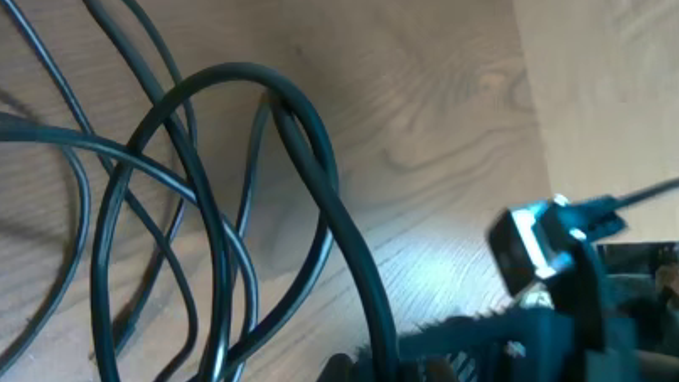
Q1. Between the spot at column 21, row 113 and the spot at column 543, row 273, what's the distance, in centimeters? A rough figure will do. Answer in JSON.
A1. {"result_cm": 26}

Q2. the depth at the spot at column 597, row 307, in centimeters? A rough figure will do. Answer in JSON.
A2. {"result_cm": 22}

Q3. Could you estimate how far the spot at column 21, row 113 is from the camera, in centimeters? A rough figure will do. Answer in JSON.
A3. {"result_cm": 28}

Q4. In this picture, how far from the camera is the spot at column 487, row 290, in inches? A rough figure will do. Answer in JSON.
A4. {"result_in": 26}

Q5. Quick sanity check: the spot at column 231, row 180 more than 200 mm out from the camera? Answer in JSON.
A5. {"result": true}

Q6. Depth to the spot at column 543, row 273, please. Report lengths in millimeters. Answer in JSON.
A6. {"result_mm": 256}

